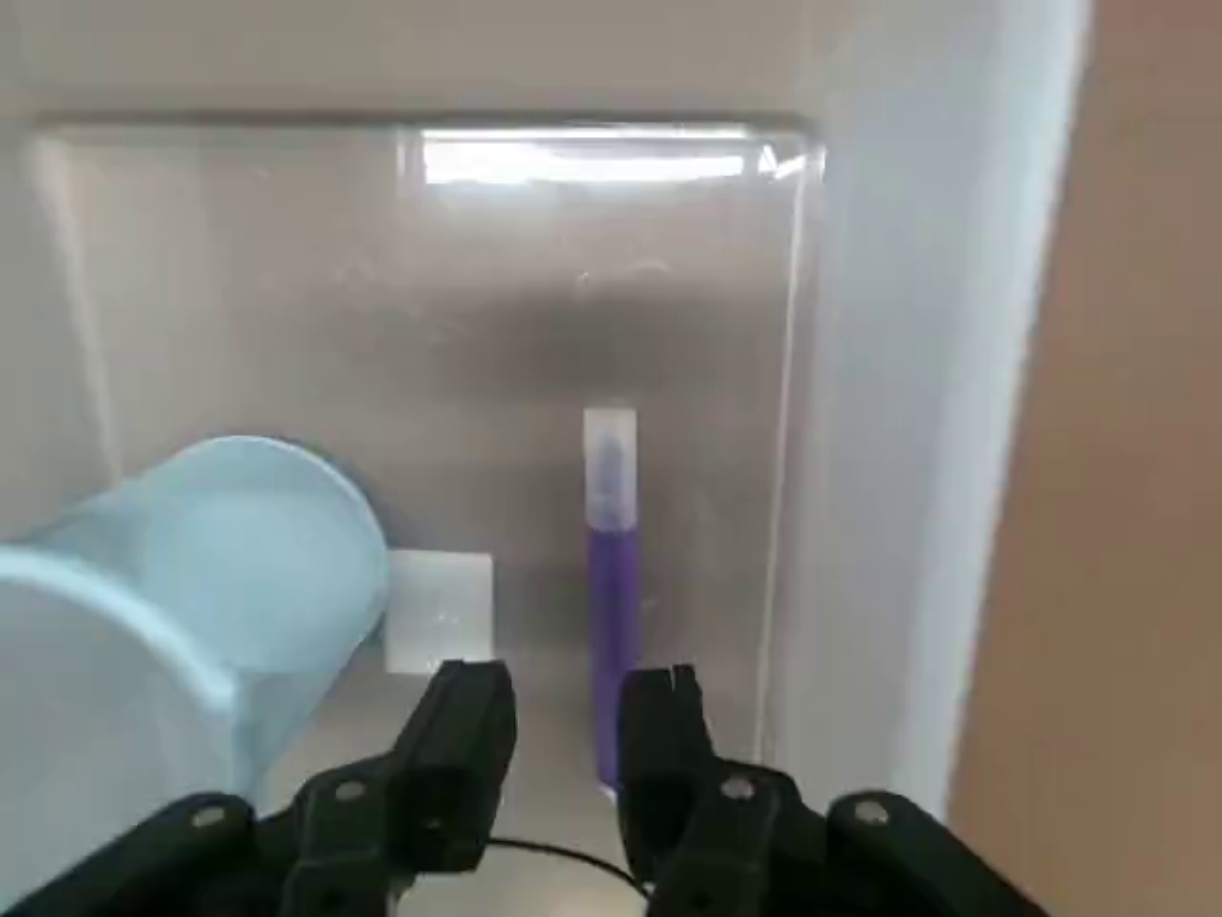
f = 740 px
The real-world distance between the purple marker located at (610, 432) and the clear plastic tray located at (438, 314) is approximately 6.2cm.
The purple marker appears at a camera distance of 22.7cm.
